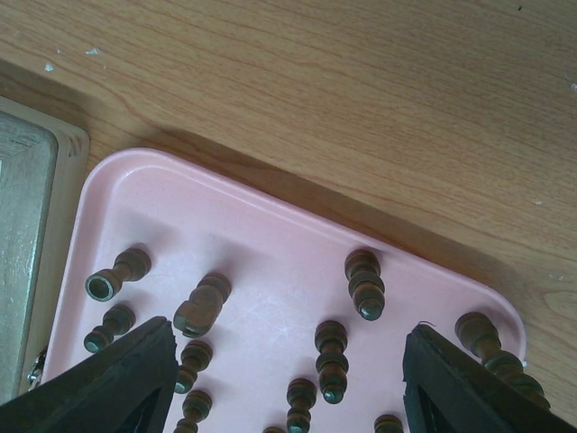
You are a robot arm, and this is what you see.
Prompt: I need to know which is nearer the camera, the spot at pixel (376, 409) or the spot at pixel (387, 152).
Response: The spot at pixel (387, 152) sits closer.

Prompt: What distance is there between the spot at pixel (387, 152) and the spot at pixel (376, 409)? Round it.
Response: Best guess: 14 cm.

Prompt: What is the depth value of the spot at pixel (338, 250)? Round it.
Response: 17 cm, roughly.

Prompt: please estimate depth for the spot at pixel (160, 208)
Round it.
Response: It's 17 cm away.

Prompt: Need depth of the spot at pixel (22, 333) from the camera. Round it.
Response: About 18 cm from the camera.

Prompt: Find the depth of the spot at pixel (220, 115). Round it.
Response: Looks like 16 cm.

